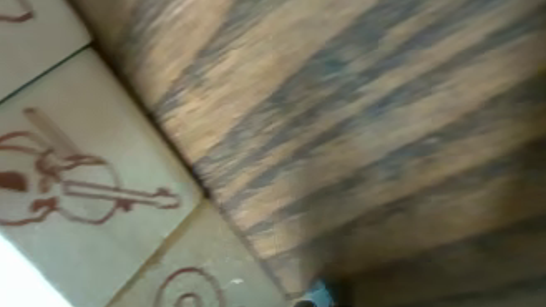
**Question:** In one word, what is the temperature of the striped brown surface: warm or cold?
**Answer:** Unknown

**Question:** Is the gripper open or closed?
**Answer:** Can't tell from this view

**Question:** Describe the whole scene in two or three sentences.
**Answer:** A blurry, close view shows a brown surface with dark stripes, like wood grain. Along the left side are pale square pieces with reddish-brown line drawings, including a violin-like instrument and a spiral. A very bright white patch fills the bottom left corner, and a small bluish and dark object shows at the bottom edge.

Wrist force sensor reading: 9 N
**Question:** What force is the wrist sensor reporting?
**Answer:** The wrist sensor reports a force of 9 N.

**Question:** What's the distance to the violin block at (52,176) from the camera position? Tell me briefly.
**Answer:** Close to 7.9 centimeters.

